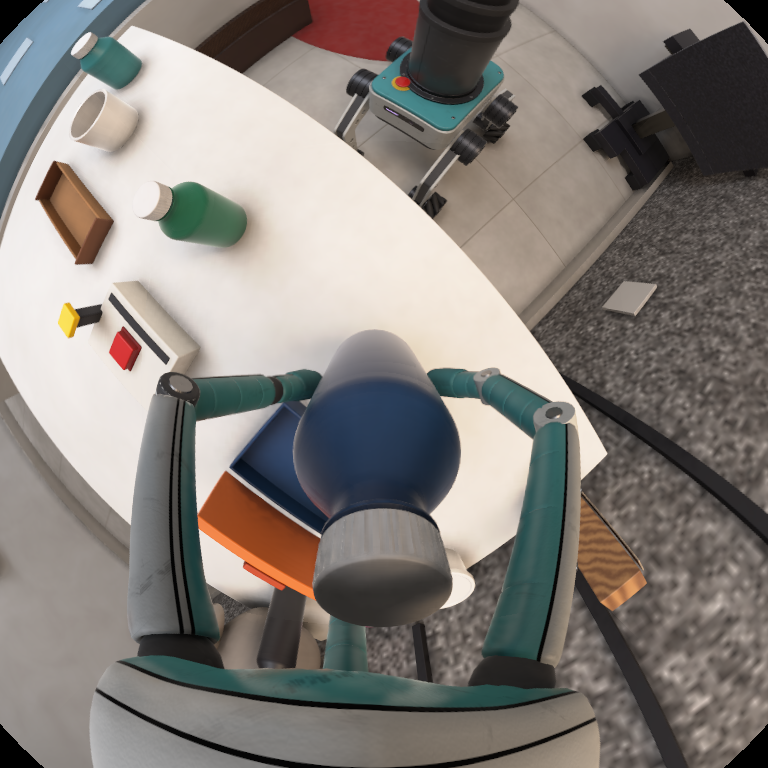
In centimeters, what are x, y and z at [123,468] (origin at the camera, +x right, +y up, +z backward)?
(-42.5, -13.8, -36.5)

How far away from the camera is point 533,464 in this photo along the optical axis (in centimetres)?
7.3

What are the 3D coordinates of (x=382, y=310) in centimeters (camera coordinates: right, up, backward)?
(-0.2, 7.5, -31.1)

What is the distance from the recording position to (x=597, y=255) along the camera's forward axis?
865 mm

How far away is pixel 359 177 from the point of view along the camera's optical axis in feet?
0.871

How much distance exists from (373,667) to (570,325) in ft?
3.245

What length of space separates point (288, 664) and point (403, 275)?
533 millimetres

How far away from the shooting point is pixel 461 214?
91.5cm

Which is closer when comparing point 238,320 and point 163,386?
point 163,386

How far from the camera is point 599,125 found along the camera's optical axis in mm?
761

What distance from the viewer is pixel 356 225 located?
0.925ft

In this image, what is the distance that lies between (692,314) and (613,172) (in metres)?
0.926

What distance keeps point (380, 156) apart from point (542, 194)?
601 mm

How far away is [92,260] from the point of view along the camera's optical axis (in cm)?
26.0

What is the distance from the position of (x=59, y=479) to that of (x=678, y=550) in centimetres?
288.0

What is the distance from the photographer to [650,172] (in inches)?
28.80

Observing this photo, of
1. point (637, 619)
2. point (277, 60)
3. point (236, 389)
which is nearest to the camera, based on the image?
point (236, 389)

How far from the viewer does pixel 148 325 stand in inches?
10.00

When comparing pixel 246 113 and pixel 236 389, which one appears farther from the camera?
pixel 246 113

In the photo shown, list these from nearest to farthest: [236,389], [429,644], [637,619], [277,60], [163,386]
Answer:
1. [163,386]
2. [236,389]
3. [637,619]
4. [429,644]
5. [277,60]

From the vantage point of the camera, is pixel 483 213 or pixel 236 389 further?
pixel 483 213

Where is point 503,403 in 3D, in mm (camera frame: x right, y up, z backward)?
(45, -7, -111)

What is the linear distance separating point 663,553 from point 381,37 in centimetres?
165.5
